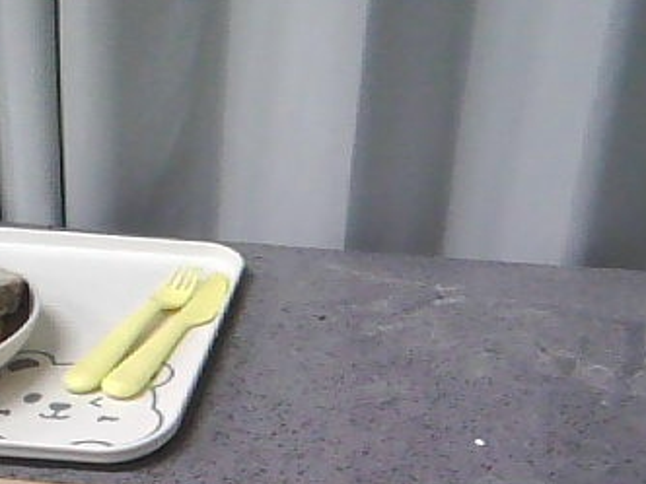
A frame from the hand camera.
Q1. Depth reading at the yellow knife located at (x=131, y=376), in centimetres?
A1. 53.3 centimeters

